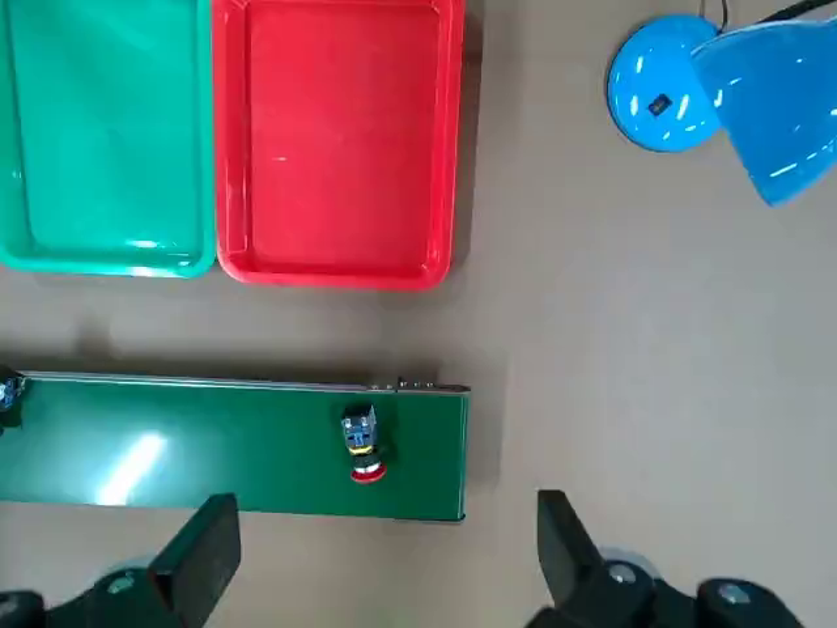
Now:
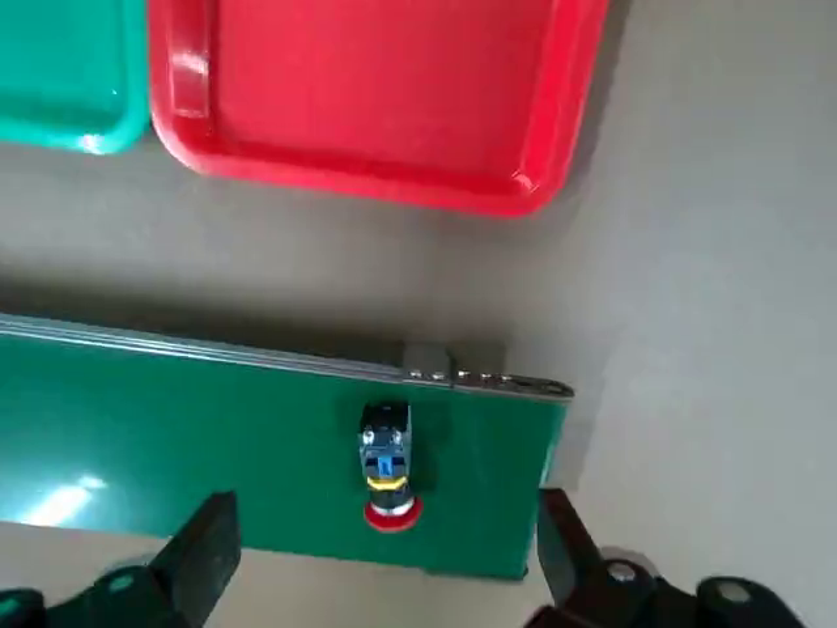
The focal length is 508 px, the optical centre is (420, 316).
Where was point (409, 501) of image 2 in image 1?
[377, 463]
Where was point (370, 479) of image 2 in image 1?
[351, 448]
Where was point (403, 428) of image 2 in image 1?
[367, 415]
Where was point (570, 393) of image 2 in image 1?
[469, 389]
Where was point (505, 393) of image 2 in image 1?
[428, 392]
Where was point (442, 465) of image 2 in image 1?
[397, 442]
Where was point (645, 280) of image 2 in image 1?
[515, 319]
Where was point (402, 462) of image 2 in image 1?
[368, 436]
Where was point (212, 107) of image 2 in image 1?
[249, 245]
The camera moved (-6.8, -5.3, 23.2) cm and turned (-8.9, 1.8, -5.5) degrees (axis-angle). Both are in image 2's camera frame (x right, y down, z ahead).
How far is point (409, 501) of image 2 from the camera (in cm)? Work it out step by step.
Same point in image 1: (377, 463)
Lens distortion: small
Without the rotation = (377, 463) rotated by (8.9, -1.8, 5.5) degrees = (353, 376)
Disparity in y = 376 - 501 = -125 px
Pixels from centre = 376 - 316 = 60 px
Depth = (focal length × move down - pixels from centre × move ahead) / disparity = (508 × (-5.3) - 60 × 23.2) / (-125) = (-2692.4 - 1392) / (-125) = -4084.4 / (-125) = 32.7 cm
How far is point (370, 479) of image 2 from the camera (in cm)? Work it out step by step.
Same point in image 1: (351, 448)
Lens distortion: small
Without the rotation = (351, 448) rotated by (8.9, -1.8, 5.5) degrees = (328, 359)
Disparity in y = 359 - 479 = -120 px
Pixels from centre = 359 - 316 = 43 px
Depth = (focal length × move down - pixels from centre × move ahead) / disparity = (508 × (-5.3) - 43 × 23.2) / (-120) = (-2692.4 - 997.6) / (-120) = -3690 / (-120) = 30.8 cm
